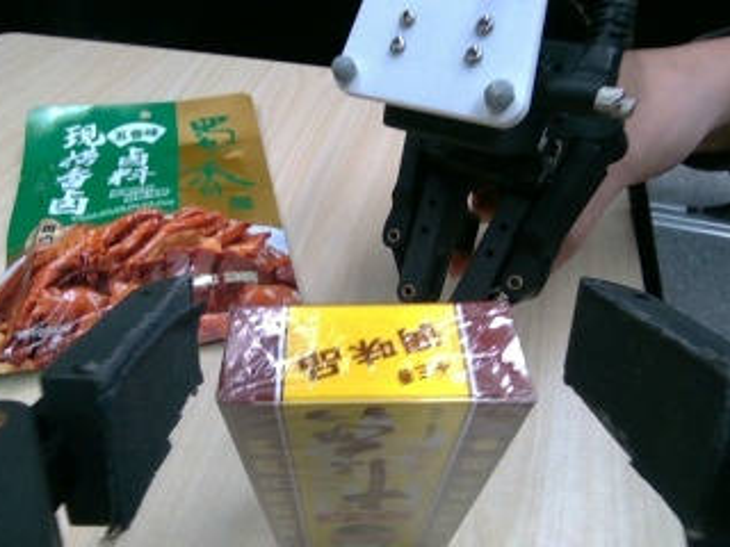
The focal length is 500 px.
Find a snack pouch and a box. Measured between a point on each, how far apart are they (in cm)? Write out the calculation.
Snack pouch: at (147, 199), depth ~ 30.4 cm
Box: at (375, 393), depth ~ 8.7 cm
Gap across the image ~ 14.2 cm
Depth gap = 30.4 - 8.7 = 21.7 cm
Total distance = sqrt(gap across the image**2 + depth gap**2) = sqrt(14.2**2 + 21.7**2) = 25.9 cm
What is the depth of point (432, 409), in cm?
7.9
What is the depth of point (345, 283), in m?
0.268
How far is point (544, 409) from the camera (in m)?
0.217
